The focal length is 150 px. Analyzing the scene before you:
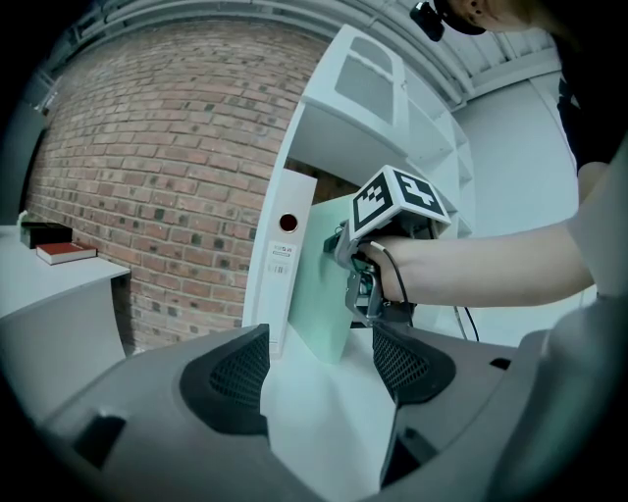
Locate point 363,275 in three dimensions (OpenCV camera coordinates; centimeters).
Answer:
(5.1, 2.6, 16.2)

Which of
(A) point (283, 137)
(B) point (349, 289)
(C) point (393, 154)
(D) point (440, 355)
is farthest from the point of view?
(A) point (283, 137)

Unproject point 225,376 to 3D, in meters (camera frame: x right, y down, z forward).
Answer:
(-0.038, 0.051, 0.044)

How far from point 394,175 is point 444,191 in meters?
0.692

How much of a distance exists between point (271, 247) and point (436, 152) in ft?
2.926

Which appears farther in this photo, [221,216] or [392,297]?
[221,216]

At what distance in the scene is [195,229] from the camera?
43.2 centimetres

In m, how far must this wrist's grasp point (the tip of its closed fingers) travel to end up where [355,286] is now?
0.068

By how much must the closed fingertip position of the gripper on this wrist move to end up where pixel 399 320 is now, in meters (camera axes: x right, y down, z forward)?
(0.083, 0.023, 0.035)

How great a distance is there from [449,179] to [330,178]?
569mm

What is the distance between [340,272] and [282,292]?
10.4 centimetres

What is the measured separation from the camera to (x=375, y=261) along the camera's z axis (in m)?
0.156

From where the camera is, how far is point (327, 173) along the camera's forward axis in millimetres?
580

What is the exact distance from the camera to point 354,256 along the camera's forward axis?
162 mm

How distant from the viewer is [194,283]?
44.4 centimetres

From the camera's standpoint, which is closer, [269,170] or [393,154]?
[393,154]

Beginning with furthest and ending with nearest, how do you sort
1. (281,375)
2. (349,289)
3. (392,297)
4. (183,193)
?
1. (183,193)
2. (281,375)
3. (349,289)
4. (392,297)

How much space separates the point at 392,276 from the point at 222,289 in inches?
22.08

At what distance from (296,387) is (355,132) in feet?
1.733

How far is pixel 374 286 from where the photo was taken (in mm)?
151

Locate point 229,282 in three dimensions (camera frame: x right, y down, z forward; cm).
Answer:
(-32.5, 11.4, 48.9)

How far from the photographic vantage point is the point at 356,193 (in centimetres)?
17.1

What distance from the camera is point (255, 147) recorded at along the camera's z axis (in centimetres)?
47.2

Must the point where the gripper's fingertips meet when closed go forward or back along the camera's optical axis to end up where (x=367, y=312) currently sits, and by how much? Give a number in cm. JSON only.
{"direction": "forward", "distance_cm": 4.1}

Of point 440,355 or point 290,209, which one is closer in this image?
point 440,355

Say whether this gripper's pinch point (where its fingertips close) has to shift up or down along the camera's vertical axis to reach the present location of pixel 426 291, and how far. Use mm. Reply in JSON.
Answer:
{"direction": "up", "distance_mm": 21}

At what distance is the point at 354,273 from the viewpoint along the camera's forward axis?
0.173 m
